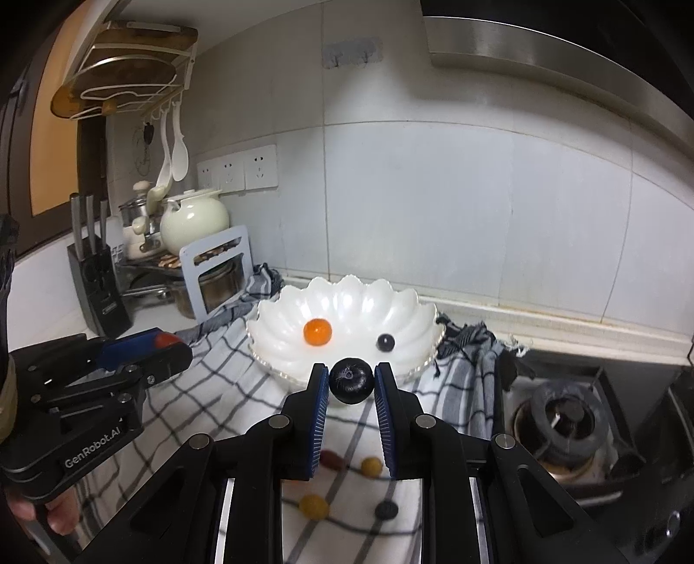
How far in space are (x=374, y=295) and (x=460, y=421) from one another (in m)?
0.27

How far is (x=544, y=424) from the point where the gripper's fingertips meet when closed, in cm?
23.9

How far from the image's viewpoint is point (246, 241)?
21.38 inches

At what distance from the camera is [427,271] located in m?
0.47

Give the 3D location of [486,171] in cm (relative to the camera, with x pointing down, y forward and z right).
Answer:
(-20.5, 35.6, 21.7)

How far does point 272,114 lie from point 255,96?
0.07 metres

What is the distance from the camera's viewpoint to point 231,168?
0.51 meters

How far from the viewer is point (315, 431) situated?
7.4 cm

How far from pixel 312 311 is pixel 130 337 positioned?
0.35 m

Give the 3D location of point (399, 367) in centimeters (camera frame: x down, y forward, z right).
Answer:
(9.7, 36.3, 6.7)

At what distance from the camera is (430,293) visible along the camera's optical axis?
1.602ft

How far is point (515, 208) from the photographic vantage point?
0.36m

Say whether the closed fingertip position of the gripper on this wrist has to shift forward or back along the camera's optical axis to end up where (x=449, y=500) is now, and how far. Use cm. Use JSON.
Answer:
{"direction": "back", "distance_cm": 8.7}

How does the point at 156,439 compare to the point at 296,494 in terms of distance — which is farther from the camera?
the point at 156,439

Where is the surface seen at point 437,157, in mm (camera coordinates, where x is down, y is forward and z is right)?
(-229, 375, 140)

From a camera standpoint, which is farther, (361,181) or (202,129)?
(202,129)

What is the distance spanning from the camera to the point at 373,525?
177 mm

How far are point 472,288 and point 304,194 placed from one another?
0.36m

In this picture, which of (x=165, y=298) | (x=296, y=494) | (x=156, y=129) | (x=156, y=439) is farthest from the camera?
(x=165, y=298)

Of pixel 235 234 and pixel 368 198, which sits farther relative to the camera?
pixel 235 234

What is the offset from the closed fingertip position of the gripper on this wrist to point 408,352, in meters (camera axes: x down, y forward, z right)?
(0.045, 0.260, 0.085)

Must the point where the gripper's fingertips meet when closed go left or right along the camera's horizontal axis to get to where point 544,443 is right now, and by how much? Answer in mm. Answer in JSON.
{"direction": "right", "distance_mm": 181}

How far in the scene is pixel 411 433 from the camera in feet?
0.23

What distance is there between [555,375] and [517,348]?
11.5cm

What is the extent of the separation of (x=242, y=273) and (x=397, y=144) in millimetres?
418

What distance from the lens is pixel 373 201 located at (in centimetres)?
45.0

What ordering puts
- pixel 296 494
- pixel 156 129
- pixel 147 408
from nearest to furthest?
pixel 296 494
pixel 147 408
pixel 156 129
